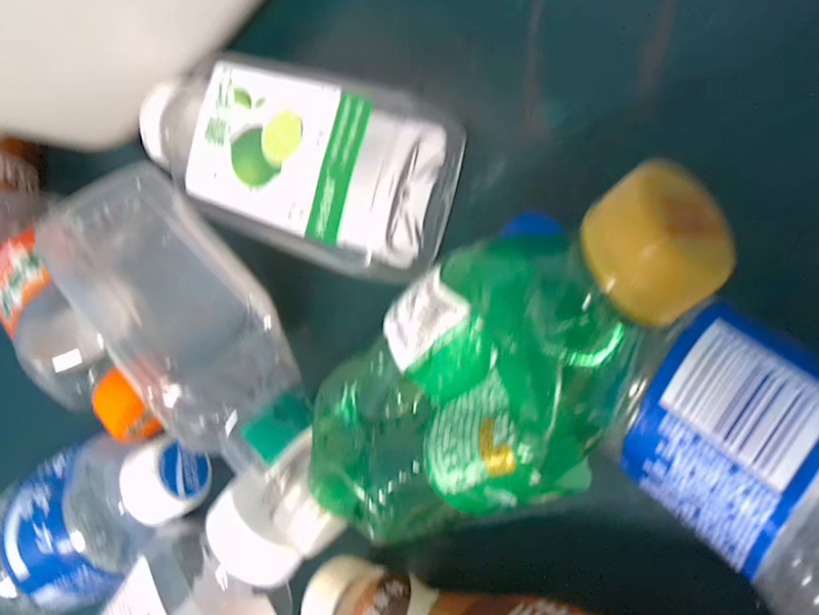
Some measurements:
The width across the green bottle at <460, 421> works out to 6.0 cm.
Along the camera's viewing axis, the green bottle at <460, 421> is 18.8 cm out.
